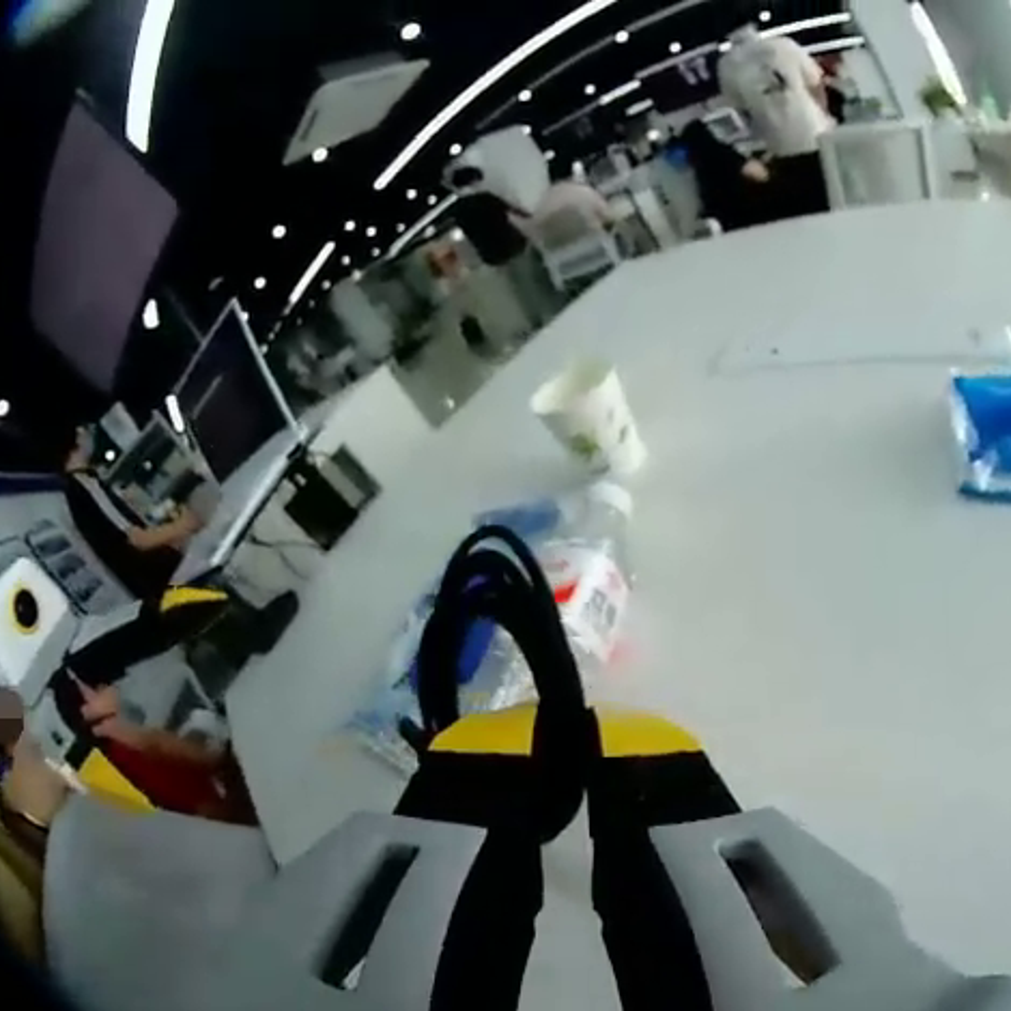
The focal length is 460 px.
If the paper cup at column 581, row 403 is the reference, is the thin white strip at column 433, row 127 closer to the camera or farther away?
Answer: farther
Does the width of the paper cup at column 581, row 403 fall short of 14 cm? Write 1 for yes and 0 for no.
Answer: 1
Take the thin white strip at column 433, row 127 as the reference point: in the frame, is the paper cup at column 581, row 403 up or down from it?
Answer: down
